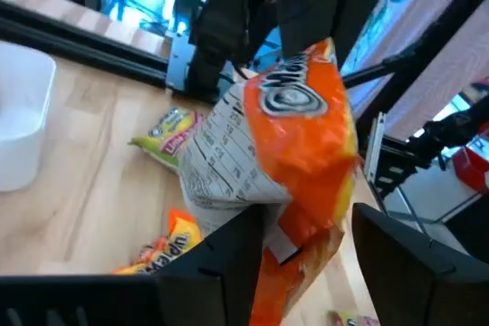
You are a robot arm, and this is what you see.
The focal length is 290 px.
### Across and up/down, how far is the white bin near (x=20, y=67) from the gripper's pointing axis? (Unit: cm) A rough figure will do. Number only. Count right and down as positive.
(-30, -5)

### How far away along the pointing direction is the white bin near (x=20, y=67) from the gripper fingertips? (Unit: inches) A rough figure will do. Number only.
9

